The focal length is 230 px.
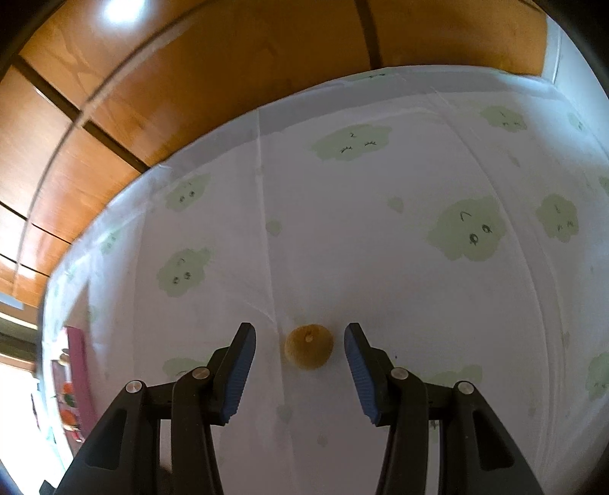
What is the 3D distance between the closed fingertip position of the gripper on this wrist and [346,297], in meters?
0.034

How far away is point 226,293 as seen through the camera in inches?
6.67

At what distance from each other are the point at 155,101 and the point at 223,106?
9.5 cm

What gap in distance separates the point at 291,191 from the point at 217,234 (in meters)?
0.072

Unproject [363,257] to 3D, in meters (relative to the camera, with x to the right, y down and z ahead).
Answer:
(0.041, -0.005, 0.145)

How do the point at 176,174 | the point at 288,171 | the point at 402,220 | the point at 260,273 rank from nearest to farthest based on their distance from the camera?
the point at 402,220
the point at 260,273
the point at 288,171
the point at 176,174

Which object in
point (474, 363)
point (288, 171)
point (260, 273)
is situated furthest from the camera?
point (288, 171)

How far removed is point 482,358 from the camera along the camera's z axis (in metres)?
0.100

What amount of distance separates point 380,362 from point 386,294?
5.6 cm

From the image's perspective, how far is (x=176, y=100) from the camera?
213 millimetres

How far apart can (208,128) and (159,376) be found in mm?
307

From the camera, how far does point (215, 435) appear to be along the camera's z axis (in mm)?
135

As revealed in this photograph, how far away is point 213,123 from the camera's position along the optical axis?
0.859 ft

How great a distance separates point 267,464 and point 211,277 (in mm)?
150

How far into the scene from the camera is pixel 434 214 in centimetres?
13.8

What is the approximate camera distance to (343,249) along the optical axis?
15.1 cm

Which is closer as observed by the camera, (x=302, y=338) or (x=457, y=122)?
(x=302, y=338)

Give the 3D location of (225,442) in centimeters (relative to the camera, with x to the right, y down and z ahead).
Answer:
(-5.5, 13.1, 13.1)

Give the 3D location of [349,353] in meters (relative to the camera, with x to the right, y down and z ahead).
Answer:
(0.024, 0.043, 0.107)

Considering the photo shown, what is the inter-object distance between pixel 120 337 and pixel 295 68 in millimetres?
373

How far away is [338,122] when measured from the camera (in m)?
0.191

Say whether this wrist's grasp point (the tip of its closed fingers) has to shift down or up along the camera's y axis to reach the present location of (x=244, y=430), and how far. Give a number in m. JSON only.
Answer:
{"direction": "down", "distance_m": 0.078}

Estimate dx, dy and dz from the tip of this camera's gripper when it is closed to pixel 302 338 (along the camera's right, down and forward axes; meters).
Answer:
(0.000, 0.003, -0.006)

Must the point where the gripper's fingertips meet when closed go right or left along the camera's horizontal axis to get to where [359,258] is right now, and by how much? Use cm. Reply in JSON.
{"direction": "right", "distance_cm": 3.7}

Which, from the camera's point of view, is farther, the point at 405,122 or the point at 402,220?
the point at 405,122

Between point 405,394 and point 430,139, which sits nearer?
point 405,394

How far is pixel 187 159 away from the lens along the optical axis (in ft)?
0.819
